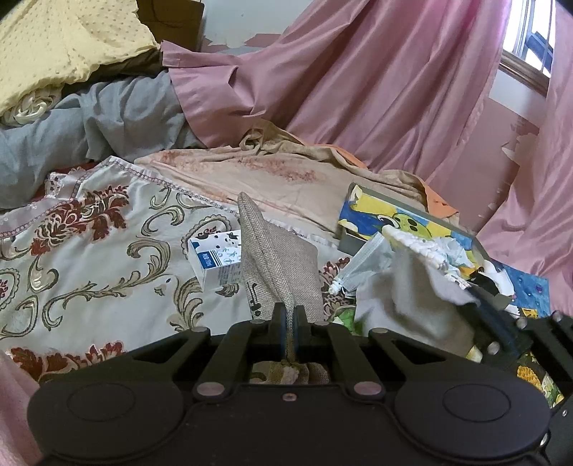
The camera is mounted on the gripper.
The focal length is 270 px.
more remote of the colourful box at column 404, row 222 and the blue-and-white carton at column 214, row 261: colourful box
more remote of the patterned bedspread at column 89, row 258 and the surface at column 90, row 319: patterned bedspread at column 89, row 258
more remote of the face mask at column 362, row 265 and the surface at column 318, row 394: face mask at column 362, row 265
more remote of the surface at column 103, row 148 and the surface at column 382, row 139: surface at column 382, row 139
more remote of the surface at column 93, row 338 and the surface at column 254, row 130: surface at column 254, row 130
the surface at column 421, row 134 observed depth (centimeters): 67.0
